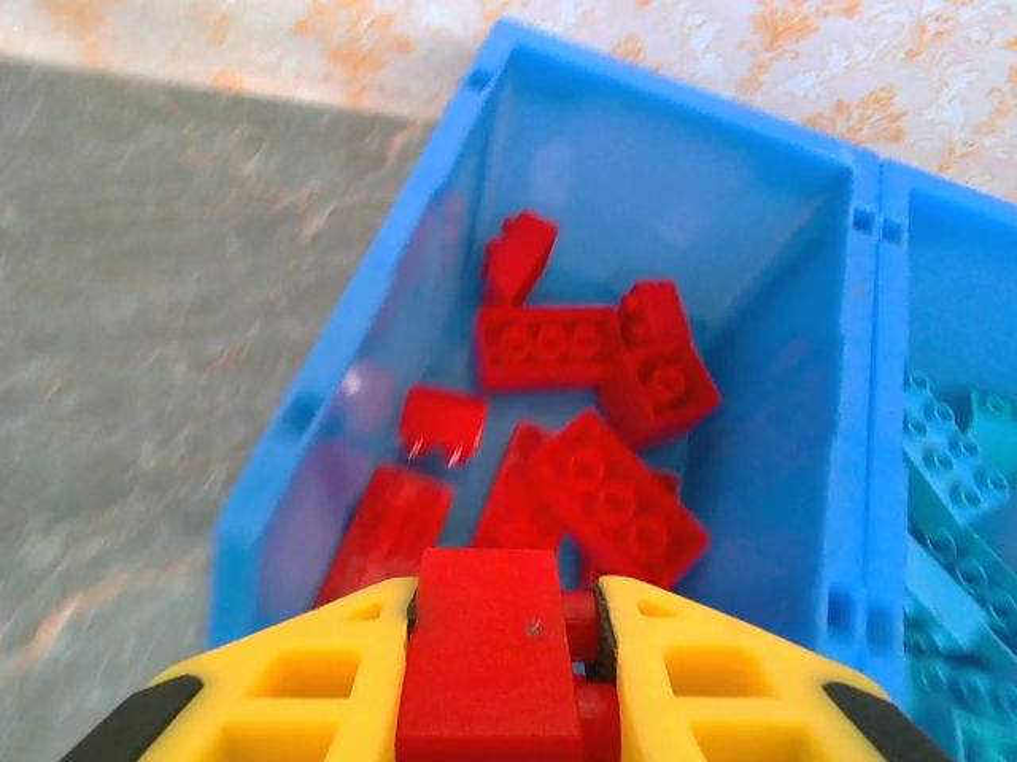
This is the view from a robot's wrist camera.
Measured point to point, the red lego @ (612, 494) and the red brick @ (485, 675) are 0.17 meters apart.
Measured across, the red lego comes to 0.04 meters.
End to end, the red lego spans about 0.07 meters.
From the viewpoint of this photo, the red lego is 0.23 meters away.
